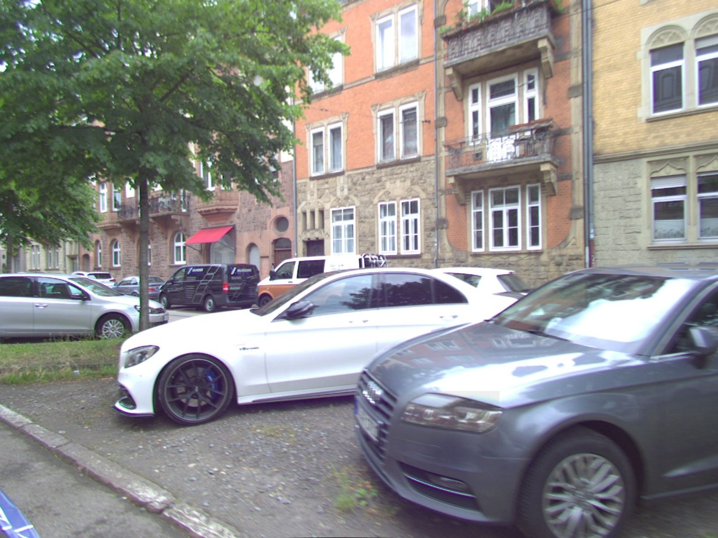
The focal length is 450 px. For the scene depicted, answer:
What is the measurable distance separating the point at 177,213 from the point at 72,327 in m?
17.3

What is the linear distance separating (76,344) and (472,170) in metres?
11.6

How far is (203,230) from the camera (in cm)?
2445

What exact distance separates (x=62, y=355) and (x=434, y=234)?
39.4ft

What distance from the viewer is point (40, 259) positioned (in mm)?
39028

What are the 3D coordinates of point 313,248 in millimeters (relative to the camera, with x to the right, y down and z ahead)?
(-2077, -912, 20151)

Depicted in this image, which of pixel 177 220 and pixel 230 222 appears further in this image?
pixel 177 220

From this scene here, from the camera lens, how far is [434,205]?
1625 centimetres

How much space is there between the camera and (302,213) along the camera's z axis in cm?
2010

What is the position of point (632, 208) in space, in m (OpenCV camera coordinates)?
(7.59, -1.65, 12.76)

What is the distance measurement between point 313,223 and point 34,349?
13.5 m

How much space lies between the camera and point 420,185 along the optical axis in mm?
16614

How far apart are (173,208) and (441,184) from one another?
1602cm

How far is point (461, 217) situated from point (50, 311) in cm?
1214

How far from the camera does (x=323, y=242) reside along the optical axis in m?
19.8

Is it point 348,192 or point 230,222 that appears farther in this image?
point 230,222

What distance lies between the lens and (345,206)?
1863 centimetres

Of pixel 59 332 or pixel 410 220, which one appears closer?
pixel 59 332

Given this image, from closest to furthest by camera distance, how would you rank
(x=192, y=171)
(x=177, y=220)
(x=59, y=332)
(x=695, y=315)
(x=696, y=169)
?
(x=695, y=315) < (x=192, y=171) < (x=59, y=332) < (x=696, y=169) < (x=177, y=220)

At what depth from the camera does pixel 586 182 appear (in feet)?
43.6

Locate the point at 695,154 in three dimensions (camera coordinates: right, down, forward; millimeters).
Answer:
(8736, -2896, 11968)

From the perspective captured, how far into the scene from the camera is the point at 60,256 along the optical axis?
36.0 metres

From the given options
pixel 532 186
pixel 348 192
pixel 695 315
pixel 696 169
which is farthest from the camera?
pixel 348 192
